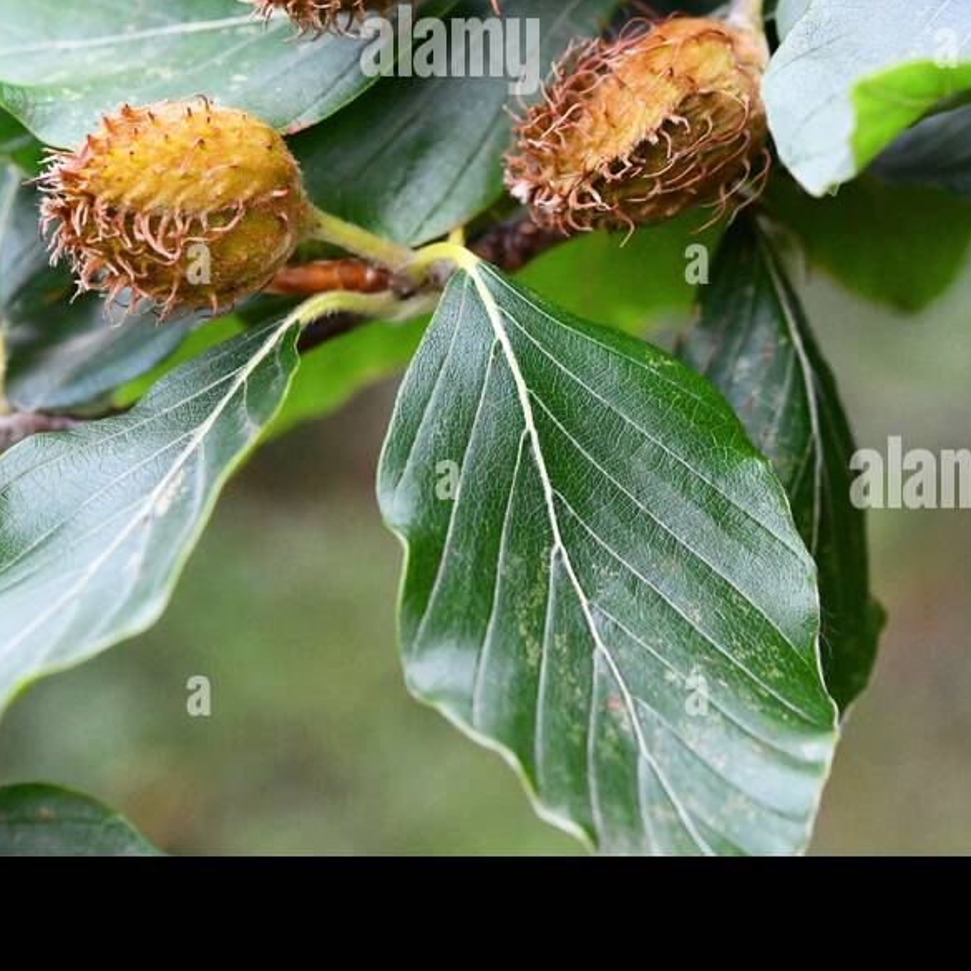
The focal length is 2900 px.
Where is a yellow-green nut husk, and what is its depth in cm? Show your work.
Position in the image: (175, 206)
Opposite edges: (42, 213), (306, 200)
Size in the image = sqrt((306 - 42)**2 + (213 - 200)**2) = 264 px
Real size ~ 2.3 cm
Depth = focal length * real size / size in the image = 2900 * 2.3 / 264 = 25.3 cm
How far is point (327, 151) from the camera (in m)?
0.273
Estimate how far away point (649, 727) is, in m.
0.241
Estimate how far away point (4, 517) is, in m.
0.251
